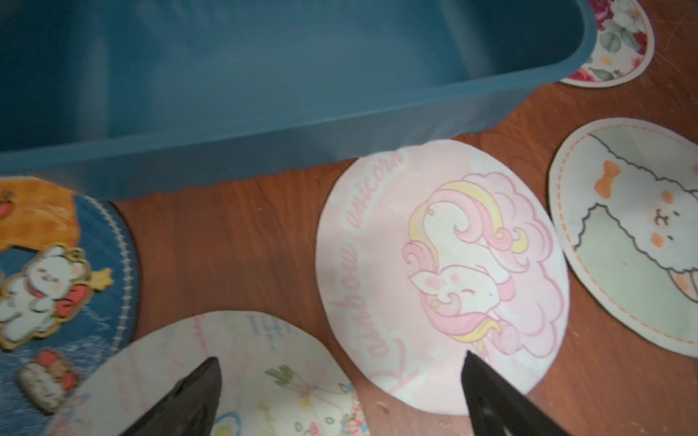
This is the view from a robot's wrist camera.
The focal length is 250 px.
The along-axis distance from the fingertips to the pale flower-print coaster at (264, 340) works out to 4.2 centimeters.
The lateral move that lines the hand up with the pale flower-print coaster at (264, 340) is 4.9 centimeters left.
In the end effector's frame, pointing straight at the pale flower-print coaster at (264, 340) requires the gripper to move down.
